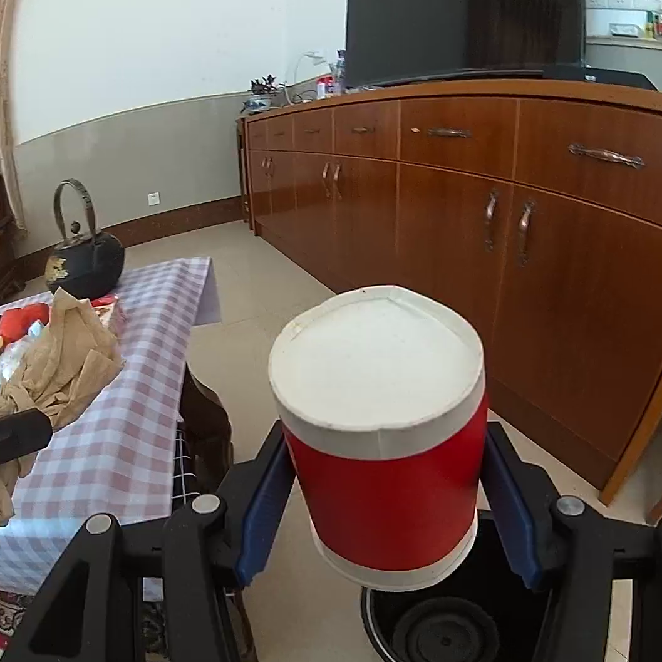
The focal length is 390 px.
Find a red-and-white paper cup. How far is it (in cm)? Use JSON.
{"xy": [376, 376], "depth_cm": 8.5}
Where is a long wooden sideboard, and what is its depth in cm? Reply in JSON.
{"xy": [567, 215], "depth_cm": 60.2}
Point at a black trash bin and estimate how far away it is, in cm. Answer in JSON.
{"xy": [463, 636], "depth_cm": 45.0}
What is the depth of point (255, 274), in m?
1.750
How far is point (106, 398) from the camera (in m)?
0.278
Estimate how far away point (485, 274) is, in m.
0.817
